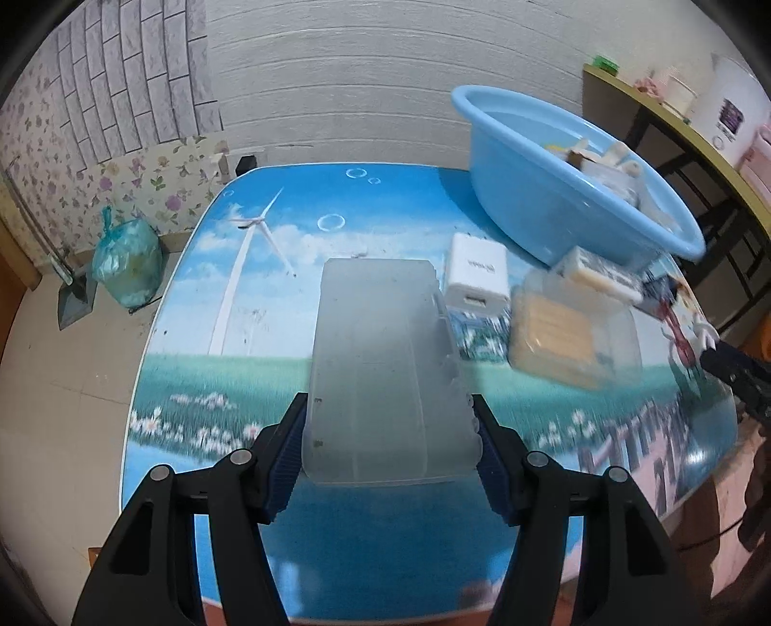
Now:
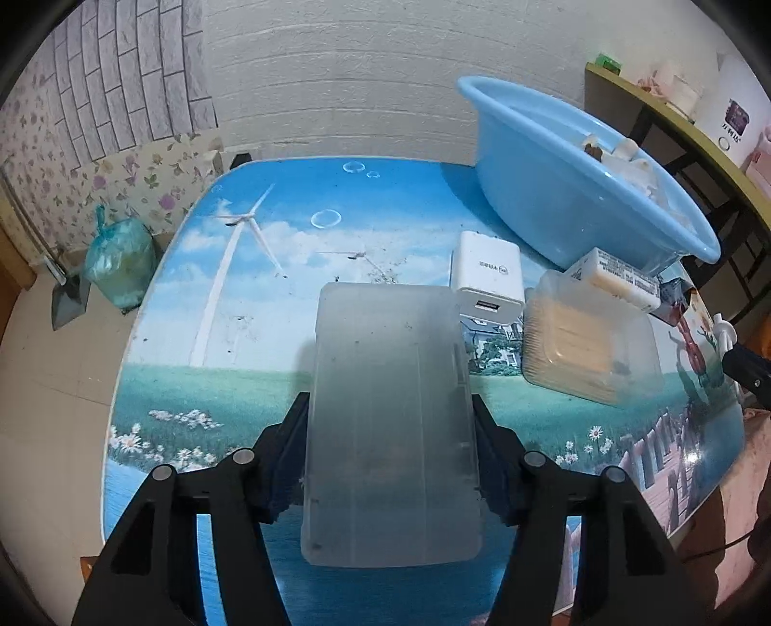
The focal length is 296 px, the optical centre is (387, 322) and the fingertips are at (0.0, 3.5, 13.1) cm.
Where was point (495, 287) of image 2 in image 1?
[482, 284]
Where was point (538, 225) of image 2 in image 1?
[526, 227]
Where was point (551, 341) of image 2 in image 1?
[535, 333]
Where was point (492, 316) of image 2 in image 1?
[480, 310]
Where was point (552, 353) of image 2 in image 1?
[537, 344]
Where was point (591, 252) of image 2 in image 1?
[573, 251]
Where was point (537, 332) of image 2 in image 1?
[521, 325]
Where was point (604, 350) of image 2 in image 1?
[587, 342]
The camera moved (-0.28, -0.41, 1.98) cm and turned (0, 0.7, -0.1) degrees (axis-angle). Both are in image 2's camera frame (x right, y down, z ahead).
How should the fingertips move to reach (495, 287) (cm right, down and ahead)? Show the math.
In image 1: (482, 284)
Lens distortion: too large to triangulate
Depth by eye ≈ 14.1 cm
Right of the camera ≈ 5.4 cm
Down from the camera ≈ -1.7 cm
From the fingertips = (right, down, depth) − fingertips = (5.4, -1.7, 14.1) − (0.0, 3.5, 13.1) = (5.4, -5.2, 1.0) cm
Between the fingers? no
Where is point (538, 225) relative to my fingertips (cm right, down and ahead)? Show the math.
In image 1: (526, 227)
Lens distortion: too large to triangulate
Depth by eye ≈ 17.1 cm
Right of the camera ≈ 10.1 cm
Down from the camera ≈ -6.4 cm
From the fingertips = (right, down, depth) − fingertips = (10.1, -6.4, 17.1) − (0.0, 3.5, 13.1) = (10.1, -9.9, 4.0) cm
Between the fingers? no
